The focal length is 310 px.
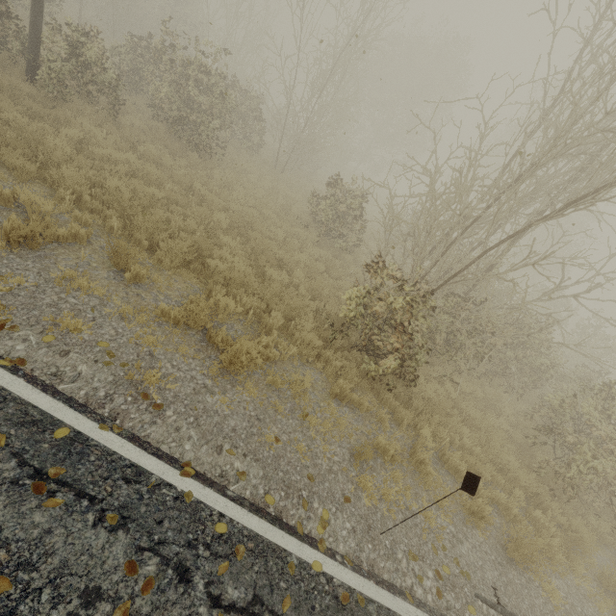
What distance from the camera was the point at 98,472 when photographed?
3.29 meters

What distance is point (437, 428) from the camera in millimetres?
7254

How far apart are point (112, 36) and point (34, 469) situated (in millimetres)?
29674

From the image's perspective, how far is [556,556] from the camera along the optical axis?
610cm

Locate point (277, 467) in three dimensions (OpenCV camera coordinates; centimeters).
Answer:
(-45, 238, 460)

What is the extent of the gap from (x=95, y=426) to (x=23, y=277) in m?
2.86

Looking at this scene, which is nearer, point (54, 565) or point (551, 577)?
point (54, 565)

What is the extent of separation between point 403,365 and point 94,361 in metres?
5.95

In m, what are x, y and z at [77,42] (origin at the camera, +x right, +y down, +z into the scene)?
(-6.93, -7.97, 9.26)

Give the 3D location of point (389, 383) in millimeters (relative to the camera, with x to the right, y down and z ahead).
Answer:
(1951, 1812, 7387)

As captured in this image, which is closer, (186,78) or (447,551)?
(447,551)

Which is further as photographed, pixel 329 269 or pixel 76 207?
pixel 329 269

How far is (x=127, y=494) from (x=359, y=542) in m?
3.17

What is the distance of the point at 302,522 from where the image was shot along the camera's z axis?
4.16m

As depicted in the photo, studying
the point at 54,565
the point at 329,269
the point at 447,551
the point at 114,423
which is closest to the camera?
the point at 54,565

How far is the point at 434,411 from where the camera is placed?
7.57 m

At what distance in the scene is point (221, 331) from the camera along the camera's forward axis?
576cm

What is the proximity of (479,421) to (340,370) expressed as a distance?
4238 millimetres

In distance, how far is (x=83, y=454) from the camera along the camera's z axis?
131 inches

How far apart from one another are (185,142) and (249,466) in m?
12.6

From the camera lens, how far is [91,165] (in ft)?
25.8

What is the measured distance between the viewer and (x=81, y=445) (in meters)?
3.40

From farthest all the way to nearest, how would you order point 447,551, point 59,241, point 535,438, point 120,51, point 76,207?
point 120,51 > point 535,438 > point 76,207 > point 59,241 > point 447,551
